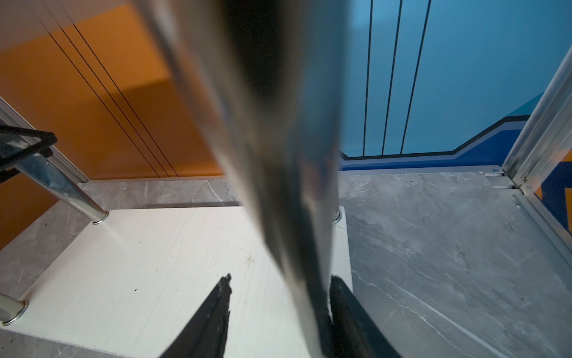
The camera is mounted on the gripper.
<question>Could you figure out which of the surface at x=70, y=208 and the surface at x=472, y=322 is farther away?</question>
<answer>the surface at x=70, y=208</answer>
<question>The surface at x=431, y=58 — depth?</question>
<answer>Roughly 30.7 cm from the viewpoint.</answer>
<question>Say how far the surface at x=70, y=208 is from the surface at x=472, y=322.</question>
<answer>I get 91.3 cm.</answer>
<question>The surface at x=500, y=124 is how far from the camera?</question>
<answer>Depth: 34.7 cm.</answer>
<question>Which has more distance from the camera: the surface at x=40, y=72 or the surface at x=170, y=300?</question>
<answer>The surface at x=40, y=72 is further away.</answer>
<question>What's the camera's distance to the surface at x=133, y=172?</question>
<answer>About 64.7 cm.</answer>
